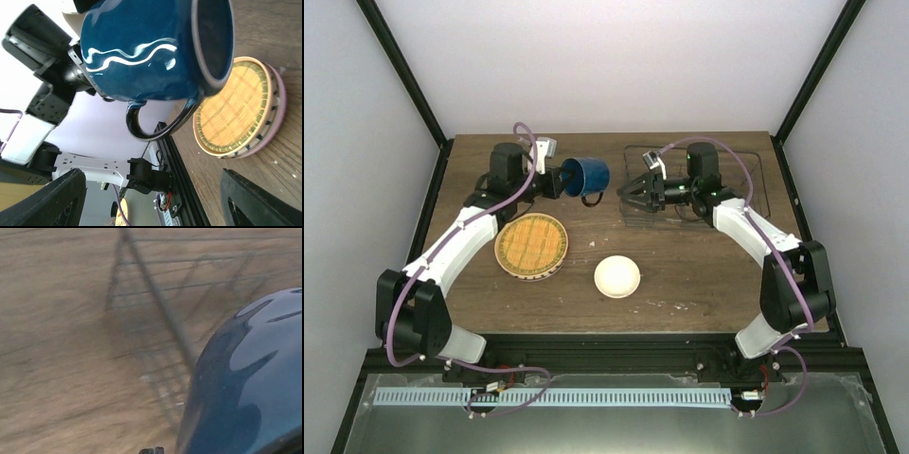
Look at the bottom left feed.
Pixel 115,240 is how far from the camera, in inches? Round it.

Relative to the camera, pixel 115,240 sits at a depth of 19 in.

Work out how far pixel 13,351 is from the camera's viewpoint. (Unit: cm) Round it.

From the viewpoint of this photo, pixel 13,351 is 36 cm away.

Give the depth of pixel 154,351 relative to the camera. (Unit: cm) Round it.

Pixel 154,351 sits 42 cm from the camera.

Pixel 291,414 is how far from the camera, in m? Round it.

The distance between the lens and pixel 291,414 is 0.06 m.

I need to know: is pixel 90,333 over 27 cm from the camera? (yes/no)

yes

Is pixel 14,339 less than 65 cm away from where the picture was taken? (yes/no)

yes

